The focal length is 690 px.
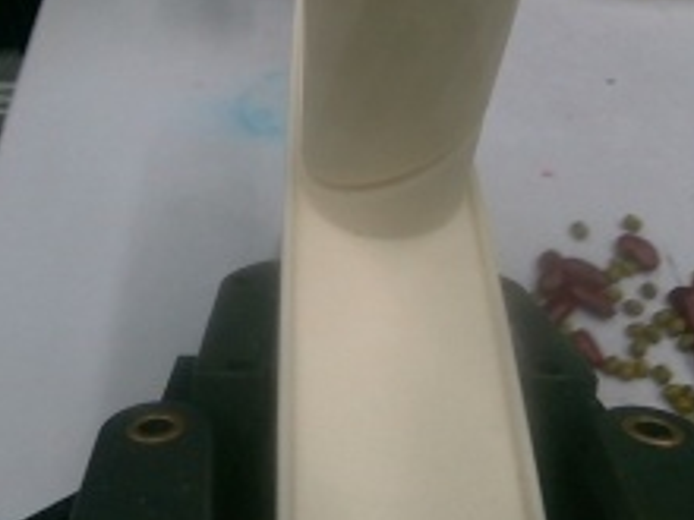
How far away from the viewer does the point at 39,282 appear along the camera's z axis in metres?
0.190

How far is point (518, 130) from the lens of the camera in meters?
0.245

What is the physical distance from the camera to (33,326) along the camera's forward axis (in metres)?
0.180

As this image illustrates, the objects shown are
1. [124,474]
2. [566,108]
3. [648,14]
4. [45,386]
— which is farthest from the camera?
[648,14]

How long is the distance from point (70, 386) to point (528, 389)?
0.417 ft

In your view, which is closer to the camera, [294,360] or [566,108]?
[294,360]

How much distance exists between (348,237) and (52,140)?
0.172m

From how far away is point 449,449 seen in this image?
7.4 centimetres

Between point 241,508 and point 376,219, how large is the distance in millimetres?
42

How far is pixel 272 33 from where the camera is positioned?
27.7 centimetres

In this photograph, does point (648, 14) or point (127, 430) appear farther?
point (648, 14)

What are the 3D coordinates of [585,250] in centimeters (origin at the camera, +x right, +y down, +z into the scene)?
(7.1, -0.3, 20.9)

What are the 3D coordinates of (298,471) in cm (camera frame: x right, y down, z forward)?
(-0.5, 2.3, 7.2)

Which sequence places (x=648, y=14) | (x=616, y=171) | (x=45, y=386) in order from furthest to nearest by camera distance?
(x=648, y=14), (x=616, y=171), (x=45, y=386)

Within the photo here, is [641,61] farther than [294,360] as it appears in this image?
Yes

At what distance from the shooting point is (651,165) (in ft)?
0.778

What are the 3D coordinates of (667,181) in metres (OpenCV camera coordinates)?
(0.105, -0.026, 0.232)

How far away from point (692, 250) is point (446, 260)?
0.492ft

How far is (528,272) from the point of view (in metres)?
0.202

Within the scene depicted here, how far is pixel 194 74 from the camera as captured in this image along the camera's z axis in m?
0.257

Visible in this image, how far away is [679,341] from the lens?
18.8 centimetres

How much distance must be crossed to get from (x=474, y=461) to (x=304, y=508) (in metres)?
0.019

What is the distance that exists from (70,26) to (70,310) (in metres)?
0.145
